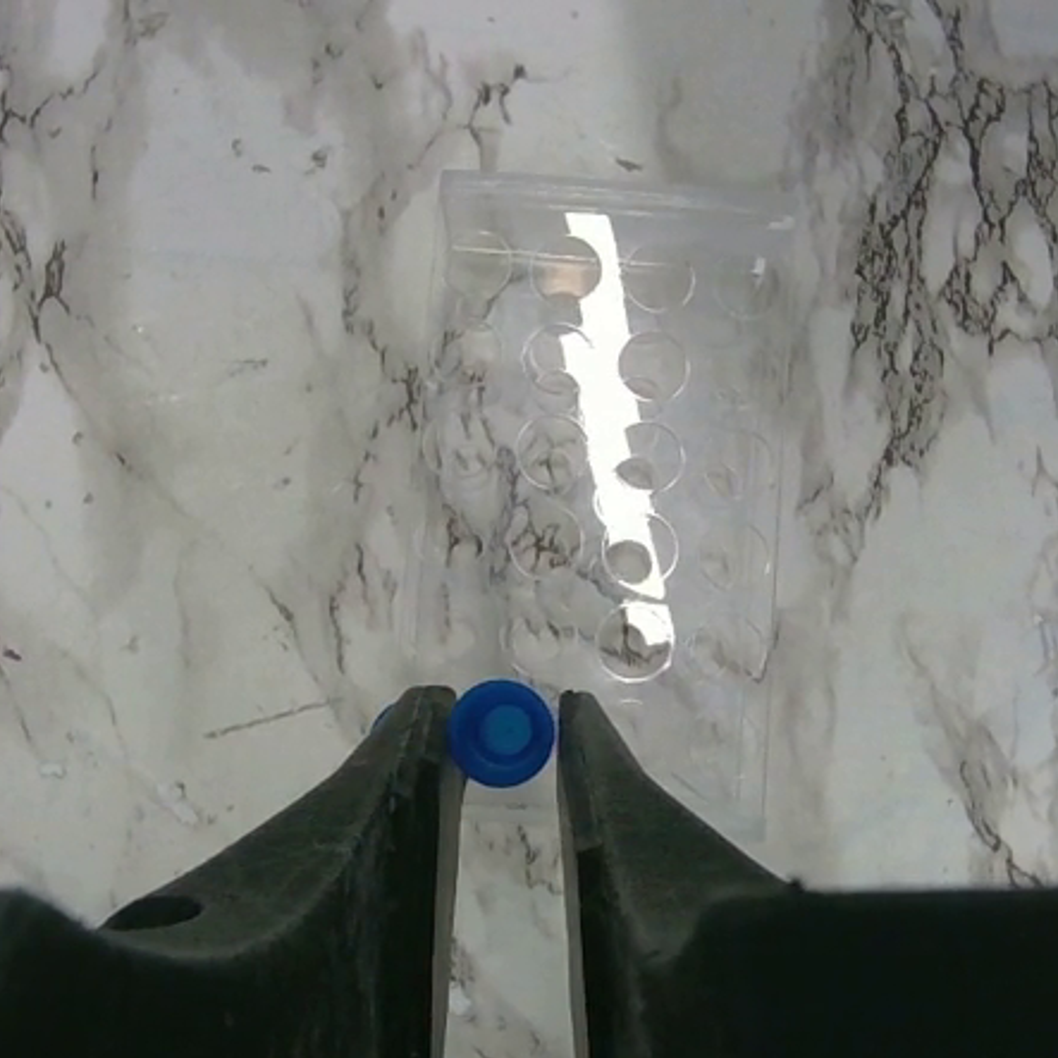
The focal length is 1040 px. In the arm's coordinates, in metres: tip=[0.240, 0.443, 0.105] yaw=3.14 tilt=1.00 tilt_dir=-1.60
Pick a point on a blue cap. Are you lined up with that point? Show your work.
Blue cap: at (497, 729)
Where the gripper would land if lowered vertically: (506, 710)
Offset right in the picture ≈ -0.002 m
Offset up in the picture ≈ -0.002 m
Picture right, in the arm's axes = (cos(yaw), sin(yaw)) = (cos(3.14), sin(3.14)) = (-1.000, 0.002)
Picture up, in the arm's axes = (-sin(yaw), cos(yaw)) = (-0.002, -1.000)
Move = offset right * picture right + offset up * picture up = -0.002 * (-1.000, 0.002) + (-0.002) * (-0.002, -1.000) = (0.002, 0.002) m
Target = tip + move = (0.240, 0.443) + (0.002, 0.002) = (0.242, 0.445) m
Distance to move = sqrt(0.002^2 + 0.002^2) = 0.003 m
Lined up (within 0.02 m)? 0.003 < 0.02, so yes
